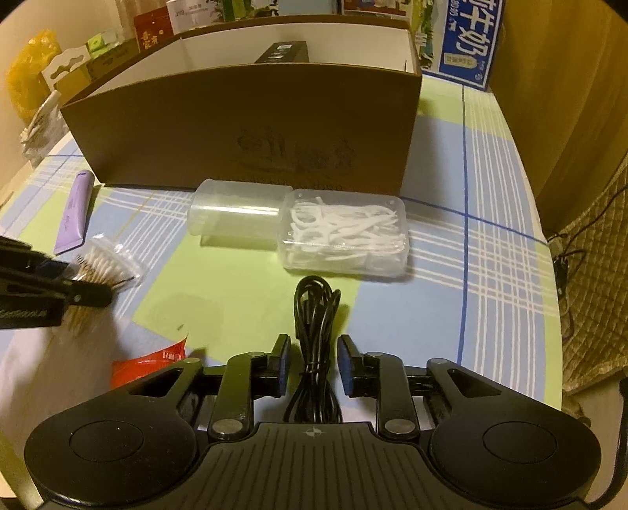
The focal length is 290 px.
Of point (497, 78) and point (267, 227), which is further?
point (497, 78)

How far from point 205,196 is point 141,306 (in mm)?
95

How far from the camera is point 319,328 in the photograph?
0.462 ft

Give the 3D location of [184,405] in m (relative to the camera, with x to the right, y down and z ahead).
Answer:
(-0.034, 0.035, 0.066)

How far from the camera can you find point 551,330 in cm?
16.4

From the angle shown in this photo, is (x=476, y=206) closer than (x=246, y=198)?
No

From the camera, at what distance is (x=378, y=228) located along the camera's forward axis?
0.186 meters

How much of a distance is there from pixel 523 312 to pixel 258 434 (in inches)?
8.08

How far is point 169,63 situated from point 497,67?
1.978 ft

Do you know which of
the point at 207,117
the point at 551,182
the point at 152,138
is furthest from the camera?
the point at 551,182

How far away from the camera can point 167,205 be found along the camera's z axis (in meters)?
0.249

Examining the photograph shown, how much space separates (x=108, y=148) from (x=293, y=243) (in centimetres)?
22.3

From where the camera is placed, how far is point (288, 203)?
0.200m

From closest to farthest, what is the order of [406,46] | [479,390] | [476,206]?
[479,390] → [476,206] → [406,46]

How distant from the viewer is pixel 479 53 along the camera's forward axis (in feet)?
1.079

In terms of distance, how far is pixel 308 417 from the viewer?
0.400 ft

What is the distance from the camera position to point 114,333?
6.97 inches

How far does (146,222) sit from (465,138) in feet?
1.175

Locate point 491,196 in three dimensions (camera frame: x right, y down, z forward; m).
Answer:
(0.171, -0.072, 0.238)

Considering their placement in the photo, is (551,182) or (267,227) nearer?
(267,227)

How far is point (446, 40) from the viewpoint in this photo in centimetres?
33.9

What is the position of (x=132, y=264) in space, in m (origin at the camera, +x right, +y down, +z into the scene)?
(-0.151, -0.006, 0.211)

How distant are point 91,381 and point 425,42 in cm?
62.1
